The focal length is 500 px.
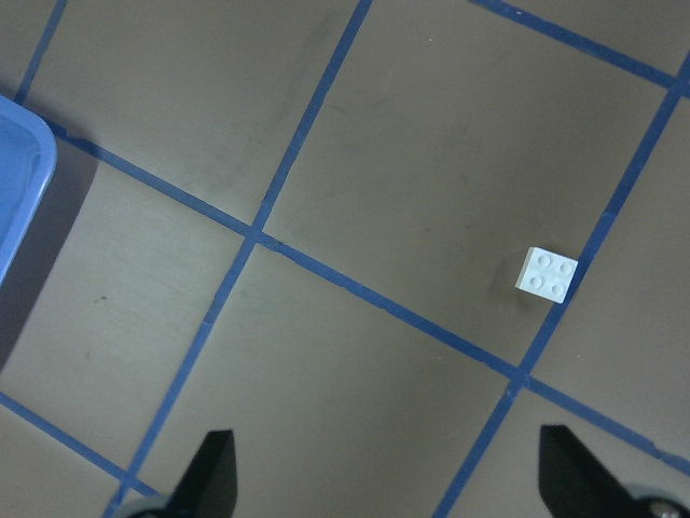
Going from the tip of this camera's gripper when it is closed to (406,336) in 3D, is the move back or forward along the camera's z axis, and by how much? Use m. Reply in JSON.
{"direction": "forward", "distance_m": 0.233}

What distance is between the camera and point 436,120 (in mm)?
386

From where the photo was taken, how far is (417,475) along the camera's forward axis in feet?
1.295

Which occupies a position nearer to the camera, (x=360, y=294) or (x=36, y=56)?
(x=360, y=294)

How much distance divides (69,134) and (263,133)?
0.174 metres

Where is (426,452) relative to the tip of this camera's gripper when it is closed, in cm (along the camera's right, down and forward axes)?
(5.0, 9.4, 23.3)

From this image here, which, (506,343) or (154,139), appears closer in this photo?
(506,343)

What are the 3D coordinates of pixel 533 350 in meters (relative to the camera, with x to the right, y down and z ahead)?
(0.141, 0.069, 0.379)

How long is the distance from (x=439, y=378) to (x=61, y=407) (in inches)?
12.93

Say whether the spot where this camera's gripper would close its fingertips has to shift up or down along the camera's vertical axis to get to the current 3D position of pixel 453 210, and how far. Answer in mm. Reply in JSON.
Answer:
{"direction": "up", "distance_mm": 95}

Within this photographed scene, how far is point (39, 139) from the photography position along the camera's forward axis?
1.312 ft

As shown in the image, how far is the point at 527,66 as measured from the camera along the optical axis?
1.229 feet

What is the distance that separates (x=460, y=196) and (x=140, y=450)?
34.2cm

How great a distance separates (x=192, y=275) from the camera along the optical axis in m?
0.419

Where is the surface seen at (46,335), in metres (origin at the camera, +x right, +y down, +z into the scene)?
(-0.264, 0.067, 0.440)

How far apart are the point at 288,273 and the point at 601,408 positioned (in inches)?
10.20

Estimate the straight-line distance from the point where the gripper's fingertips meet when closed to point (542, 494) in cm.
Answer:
4.8

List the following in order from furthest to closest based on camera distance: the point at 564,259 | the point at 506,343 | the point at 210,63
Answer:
1. the point at 210,63
2. the point at 506,343
3. the point at 564,259

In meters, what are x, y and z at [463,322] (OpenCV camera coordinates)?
(0.089, 0.049, 0.387)

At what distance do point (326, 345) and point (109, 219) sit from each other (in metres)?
0.214

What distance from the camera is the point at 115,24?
42.3cm

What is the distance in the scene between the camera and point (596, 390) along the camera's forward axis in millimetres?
373

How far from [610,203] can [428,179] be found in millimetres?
134

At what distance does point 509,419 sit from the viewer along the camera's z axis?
1.257 ft

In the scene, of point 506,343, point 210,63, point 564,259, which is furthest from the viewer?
point 210,63

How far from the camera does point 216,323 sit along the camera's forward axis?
41.7 centimetres
